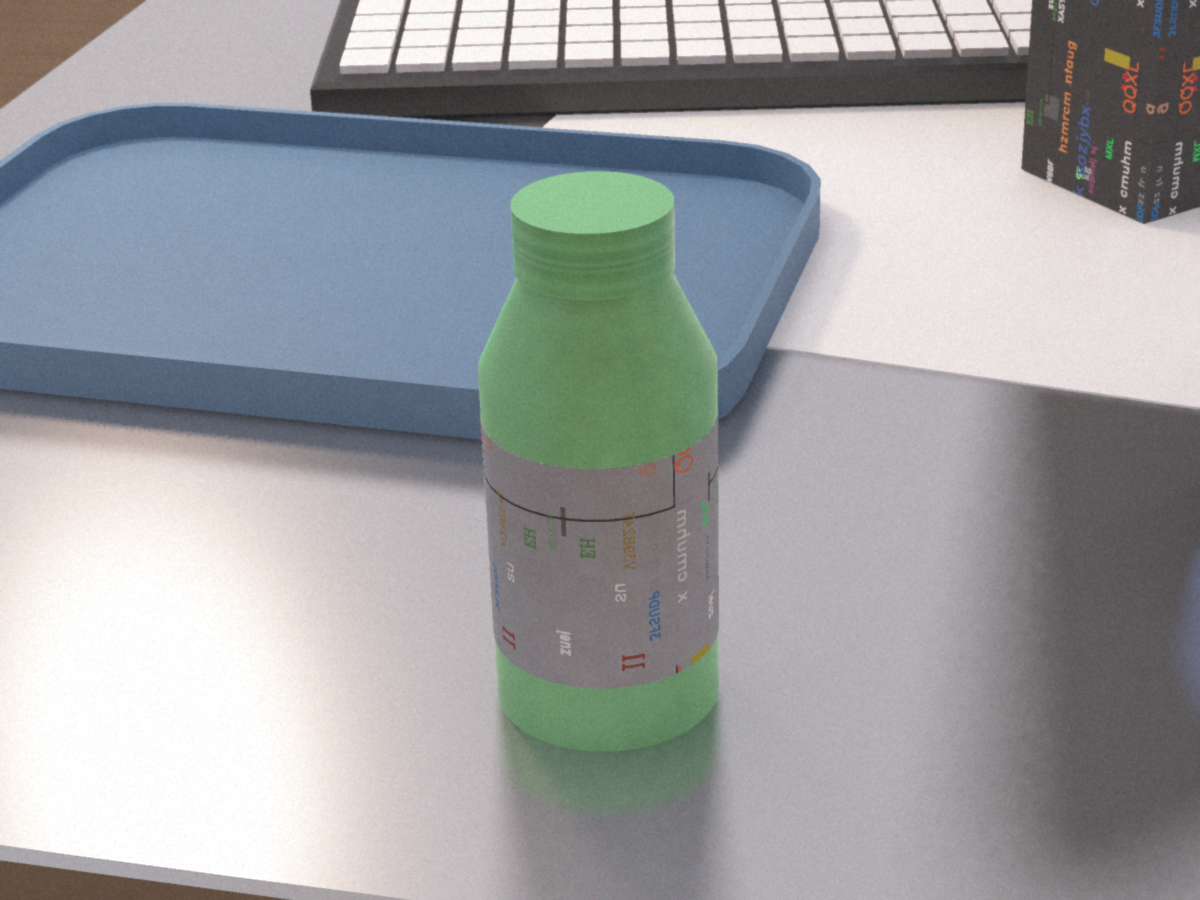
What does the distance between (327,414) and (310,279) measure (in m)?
0.084

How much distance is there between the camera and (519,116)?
764 millimetres

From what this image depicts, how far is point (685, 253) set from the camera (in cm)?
64.9

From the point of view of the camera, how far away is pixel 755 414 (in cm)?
56.8

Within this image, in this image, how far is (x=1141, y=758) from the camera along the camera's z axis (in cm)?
43.7

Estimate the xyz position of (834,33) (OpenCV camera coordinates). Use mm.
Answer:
(82, -145, 786)

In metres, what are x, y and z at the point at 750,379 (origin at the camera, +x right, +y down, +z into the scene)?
(0.039, -0.018, 0.582)

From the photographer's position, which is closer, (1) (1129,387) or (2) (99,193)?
(1) (1129,387)

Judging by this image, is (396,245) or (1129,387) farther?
(396,245)

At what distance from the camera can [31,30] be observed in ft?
11.057

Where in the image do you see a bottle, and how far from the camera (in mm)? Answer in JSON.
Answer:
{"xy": [601, 472], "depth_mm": 414}

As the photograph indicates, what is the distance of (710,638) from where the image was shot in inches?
17.60

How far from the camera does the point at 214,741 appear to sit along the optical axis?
45.1 centimetres

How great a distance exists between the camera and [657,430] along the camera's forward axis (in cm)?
41.3

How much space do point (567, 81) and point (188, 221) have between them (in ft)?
0.478

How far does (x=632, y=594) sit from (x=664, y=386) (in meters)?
0.042

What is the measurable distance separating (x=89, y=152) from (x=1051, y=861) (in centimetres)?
44.3

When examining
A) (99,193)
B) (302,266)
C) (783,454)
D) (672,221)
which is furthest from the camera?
(99,193)
